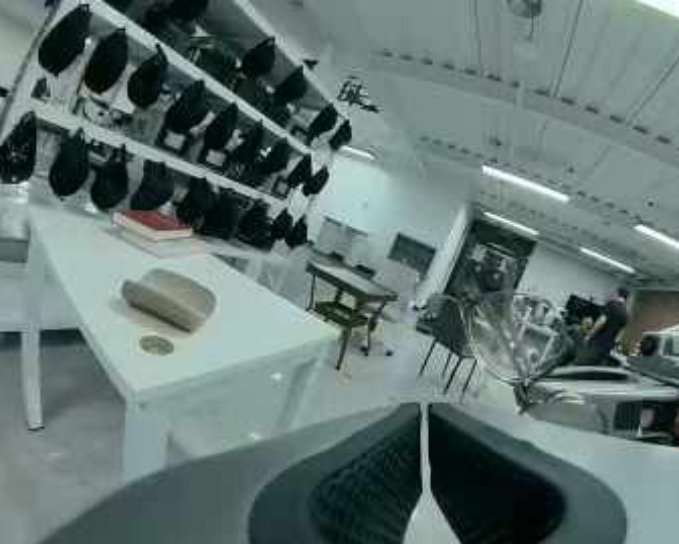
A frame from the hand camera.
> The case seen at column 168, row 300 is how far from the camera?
21.0 in from the camera.
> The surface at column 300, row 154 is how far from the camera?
82.3 in from the camera.
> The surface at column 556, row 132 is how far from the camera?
97.7 in from the camera.
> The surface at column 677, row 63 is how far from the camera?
35.1 in from the camera.
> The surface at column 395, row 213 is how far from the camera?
176.1 in from the camera.
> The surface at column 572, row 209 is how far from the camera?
141.3 in from the camera.
